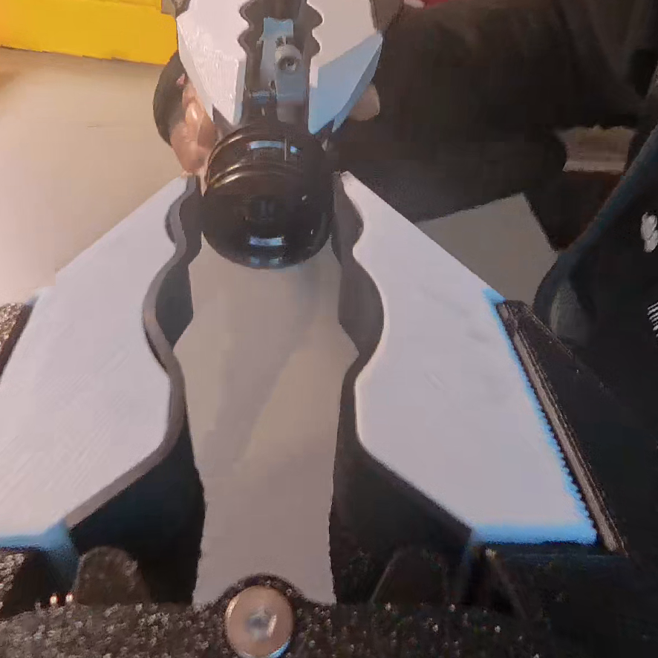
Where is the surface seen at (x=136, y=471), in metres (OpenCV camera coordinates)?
(-0.023, 0.016, 0.070)

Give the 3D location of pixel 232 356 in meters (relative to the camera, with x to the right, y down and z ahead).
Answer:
(-0.045, 0.010, 0.269)

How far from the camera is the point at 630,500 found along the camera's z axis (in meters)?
0.073

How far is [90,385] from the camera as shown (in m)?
0.080

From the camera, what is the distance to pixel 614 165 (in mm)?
441

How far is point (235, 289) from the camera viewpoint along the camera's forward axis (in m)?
0.297

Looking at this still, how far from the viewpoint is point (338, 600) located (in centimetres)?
21.0

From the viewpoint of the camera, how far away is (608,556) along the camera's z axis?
0.068 metres

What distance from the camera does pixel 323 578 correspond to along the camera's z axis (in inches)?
8.40

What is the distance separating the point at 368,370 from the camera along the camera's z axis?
0.281 ft

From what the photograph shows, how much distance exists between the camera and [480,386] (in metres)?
0.085
